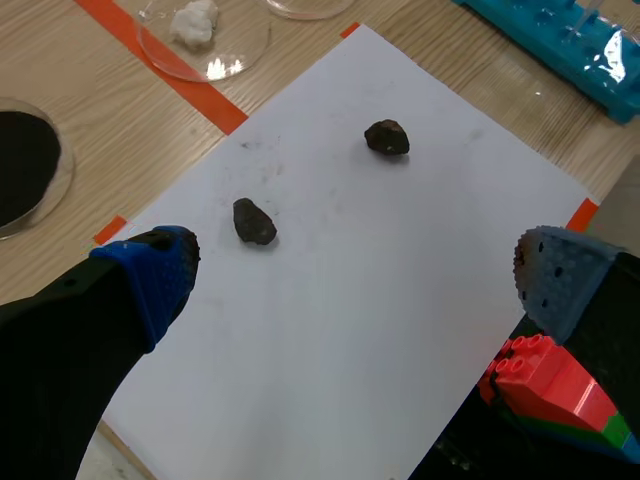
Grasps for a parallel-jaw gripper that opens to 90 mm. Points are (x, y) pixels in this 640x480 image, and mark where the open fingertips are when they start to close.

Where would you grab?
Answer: [[217, 233], [291, 217]]

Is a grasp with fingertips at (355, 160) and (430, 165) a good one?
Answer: No

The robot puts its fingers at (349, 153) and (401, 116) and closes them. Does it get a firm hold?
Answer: Yes

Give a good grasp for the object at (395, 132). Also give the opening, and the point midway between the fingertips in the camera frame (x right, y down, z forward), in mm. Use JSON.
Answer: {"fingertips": [[362, 160], [408, 129]], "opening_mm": 40, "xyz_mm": [40, -66, 254]}

